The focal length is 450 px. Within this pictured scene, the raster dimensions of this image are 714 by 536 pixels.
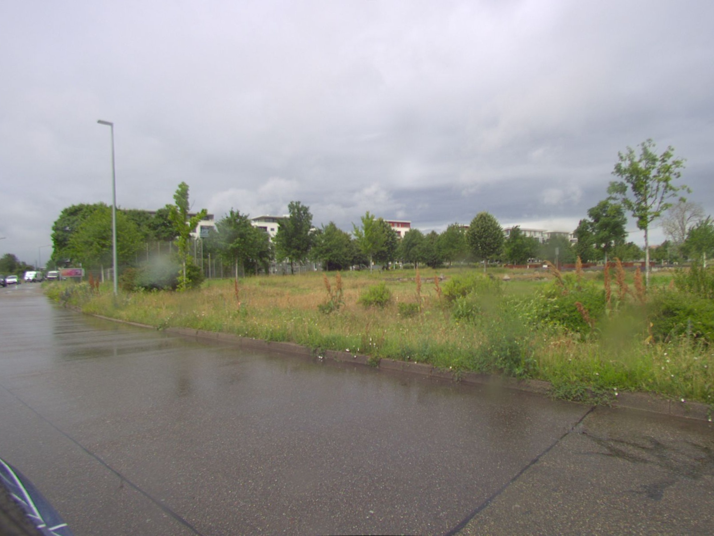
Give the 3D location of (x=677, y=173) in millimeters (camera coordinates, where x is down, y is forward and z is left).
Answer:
(-3387, 16027, -11856)

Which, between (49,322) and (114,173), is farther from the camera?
(114,173)

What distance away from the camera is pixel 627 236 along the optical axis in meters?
31.6

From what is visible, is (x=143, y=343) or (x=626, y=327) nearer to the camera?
(x=626, y=327)

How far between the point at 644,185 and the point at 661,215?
4.35 feet

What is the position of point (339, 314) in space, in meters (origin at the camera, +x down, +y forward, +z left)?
(1.06, 10.49, 0.40)

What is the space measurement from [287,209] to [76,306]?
33406mm

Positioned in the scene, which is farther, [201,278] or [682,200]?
[201,278]

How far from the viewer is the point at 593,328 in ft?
23.7

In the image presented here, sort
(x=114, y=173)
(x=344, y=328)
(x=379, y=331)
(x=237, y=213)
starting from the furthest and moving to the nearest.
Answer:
1. (x=237, y=213)
2. (x=114, y=173)
3. (x=344, y=328)
4. (x=379, y=331)

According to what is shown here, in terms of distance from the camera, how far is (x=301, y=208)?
2170 inches

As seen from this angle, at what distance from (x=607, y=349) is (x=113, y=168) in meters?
21.2

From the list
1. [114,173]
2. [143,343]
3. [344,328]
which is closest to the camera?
[344,328]

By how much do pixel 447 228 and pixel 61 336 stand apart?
2382 inches

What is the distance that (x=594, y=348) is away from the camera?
6.56 m

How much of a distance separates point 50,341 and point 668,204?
65.1ft

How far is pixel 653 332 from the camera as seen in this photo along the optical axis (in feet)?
21.6

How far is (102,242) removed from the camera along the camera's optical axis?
48.5m

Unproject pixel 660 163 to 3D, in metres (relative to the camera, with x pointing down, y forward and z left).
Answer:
(-3.74, 16.02, -11.22)

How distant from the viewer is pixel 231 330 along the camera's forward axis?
35.0 ft

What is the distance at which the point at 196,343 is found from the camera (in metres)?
11.4

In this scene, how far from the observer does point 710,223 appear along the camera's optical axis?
5327 centimetres

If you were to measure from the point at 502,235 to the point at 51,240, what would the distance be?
76.1 metres
